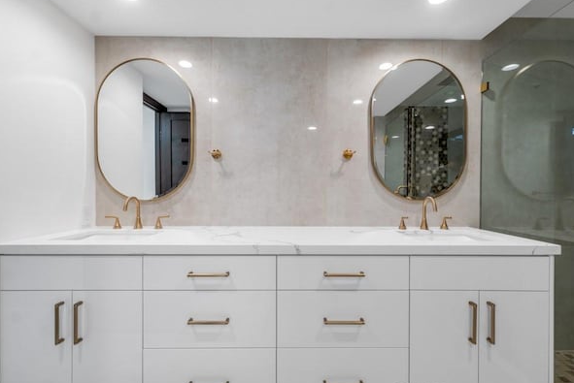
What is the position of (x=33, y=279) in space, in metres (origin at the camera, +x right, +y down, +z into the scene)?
(-1.11, 0.39, 1.29)

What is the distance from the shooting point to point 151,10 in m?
1.65

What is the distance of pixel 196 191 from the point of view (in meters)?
1.95

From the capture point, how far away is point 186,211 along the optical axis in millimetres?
1946

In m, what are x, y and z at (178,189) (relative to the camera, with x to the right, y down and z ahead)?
(-0.72, -0.01, 1.94)

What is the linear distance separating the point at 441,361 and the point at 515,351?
1.07ft

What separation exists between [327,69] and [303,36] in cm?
26

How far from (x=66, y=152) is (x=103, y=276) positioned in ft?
2.83

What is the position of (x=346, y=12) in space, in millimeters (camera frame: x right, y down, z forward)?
(335, -1014, 1637)

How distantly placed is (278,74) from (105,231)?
1473mm

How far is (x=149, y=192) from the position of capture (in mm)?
1934

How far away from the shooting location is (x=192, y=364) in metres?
1.30

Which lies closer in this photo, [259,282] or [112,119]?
[259,282]

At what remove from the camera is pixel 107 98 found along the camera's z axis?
1927mm

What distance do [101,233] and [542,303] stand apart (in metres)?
2.32

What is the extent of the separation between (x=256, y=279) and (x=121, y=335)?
0.64m

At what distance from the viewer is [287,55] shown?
6.30 feet

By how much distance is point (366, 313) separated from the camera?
1288 mm

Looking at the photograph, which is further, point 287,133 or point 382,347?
point 287,133

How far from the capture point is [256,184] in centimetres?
194

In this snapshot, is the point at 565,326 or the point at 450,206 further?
the point at 450,206
